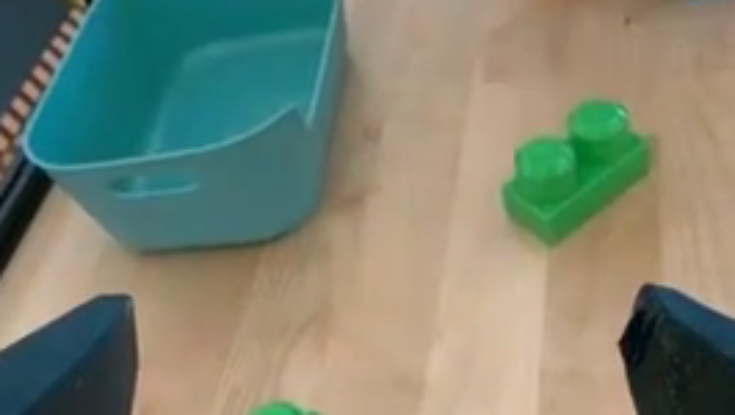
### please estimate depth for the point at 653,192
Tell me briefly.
The camera depth at the point at 653,192 is 16.4 inches.

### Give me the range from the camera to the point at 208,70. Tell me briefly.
The depth of the point at 208,70 is 22.6 inches.

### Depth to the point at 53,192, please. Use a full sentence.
The z-distance from the camera to the point at 53,192 is 21.0 inches.

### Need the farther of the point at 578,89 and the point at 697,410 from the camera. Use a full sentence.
Measured from the camera, the farther of the point at 578,89 and the point at 697,410 is the point at 578,89.

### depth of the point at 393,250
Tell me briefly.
The depth of the point at 393,250 is 17.0 inches.

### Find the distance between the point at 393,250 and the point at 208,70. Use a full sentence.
From the point at 393,250 to the point at 208,70 it is 8.4 inches.

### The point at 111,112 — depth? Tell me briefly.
The depth of the point at 111,112 is 20.1 inches.

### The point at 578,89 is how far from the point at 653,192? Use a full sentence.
distance from the point at 653,192 to the point at 578,89 is roughly 3.3 inches

